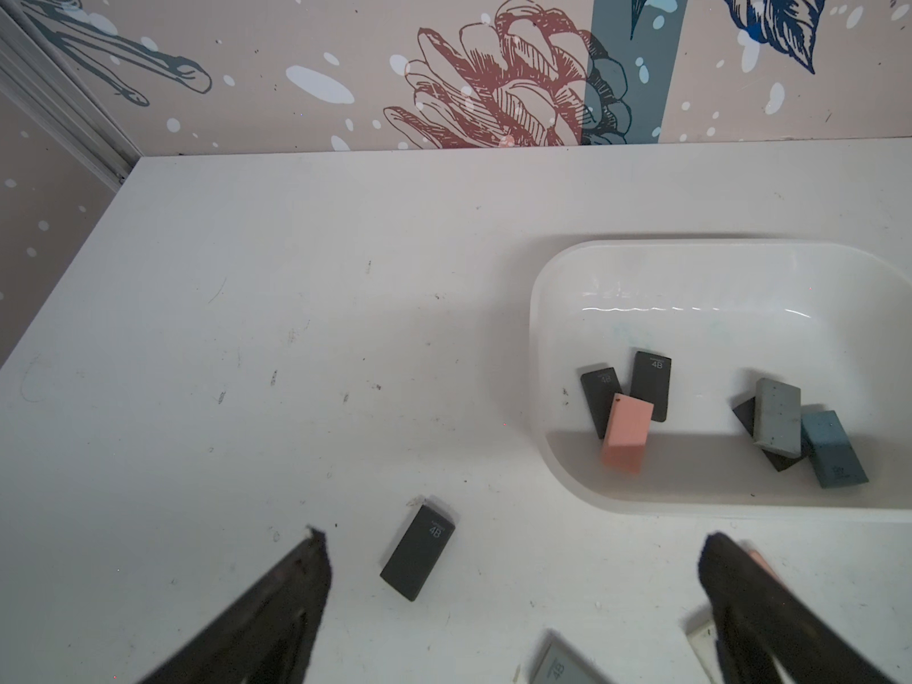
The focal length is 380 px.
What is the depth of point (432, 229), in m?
0.37
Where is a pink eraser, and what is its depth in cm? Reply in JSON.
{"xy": [630, 411], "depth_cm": 25.2}
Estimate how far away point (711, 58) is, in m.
0.38
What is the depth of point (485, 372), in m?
0.30
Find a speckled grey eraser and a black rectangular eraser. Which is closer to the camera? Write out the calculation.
Speckled grey eraser: pixel (778, 397), depth: about 25.6 cm
Black rectangular eraser: pixel (406, 571), depth: about 23.2 cm
Depths: 23.2 < 25.6
Answer: black rectangular eraser
